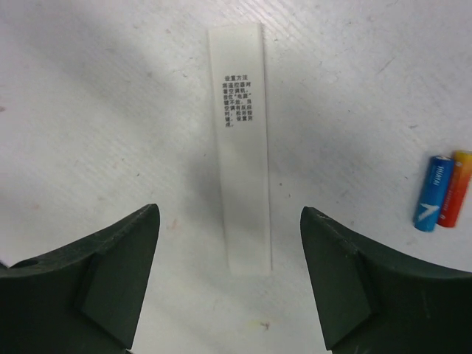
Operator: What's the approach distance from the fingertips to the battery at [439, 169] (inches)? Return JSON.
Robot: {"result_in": 0.7}
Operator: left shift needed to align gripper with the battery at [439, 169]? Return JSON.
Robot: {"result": false}
